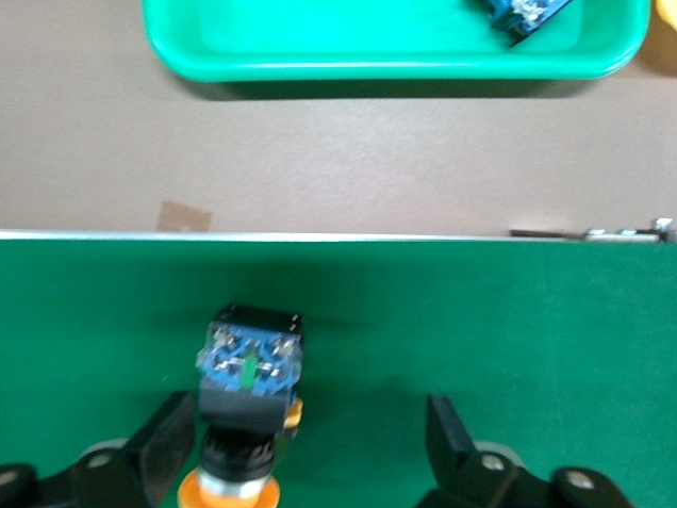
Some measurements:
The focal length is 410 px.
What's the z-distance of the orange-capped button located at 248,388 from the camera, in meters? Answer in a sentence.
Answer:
Along the camera's viewing axis, the orange-capped button located at 248,388 is 0.132 m out.
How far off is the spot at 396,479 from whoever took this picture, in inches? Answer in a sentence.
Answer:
Measured from the camera, the spot at 396,479 is 7.0 in away.
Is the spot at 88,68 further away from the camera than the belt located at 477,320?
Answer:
Yep.
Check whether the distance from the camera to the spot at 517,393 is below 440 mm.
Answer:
Yep.
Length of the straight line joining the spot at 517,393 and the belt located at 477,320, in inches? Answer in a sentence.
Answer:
The actual distance between the spot at 517,393 and the belt located at 477,320 is close to 1.5 in.
